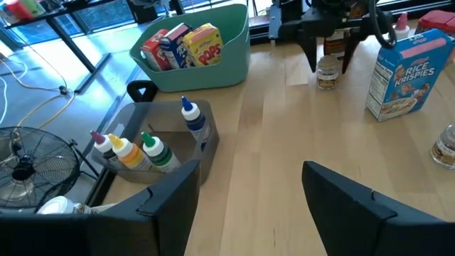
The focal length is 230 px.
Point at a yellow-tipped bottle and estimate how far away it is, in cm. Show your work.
Position in the image: (133, 157)
Edge pixels: (109, 134), (145, 170)
Span in the image = √((145 - 109)² + (170 - 134)²) = 51 px
Physical span ≈ 8.7 cm
Depth = focal length × physical span / span in the image = 230 × 8.7 / 51 = 39.2 cm
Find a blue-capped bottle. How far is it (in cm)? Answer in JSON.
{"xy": [193, 116], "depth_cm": 37.8}
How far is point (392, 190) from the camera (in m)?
0.311
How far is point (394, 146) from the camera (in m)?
0.351
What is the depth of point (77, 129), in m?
2.144
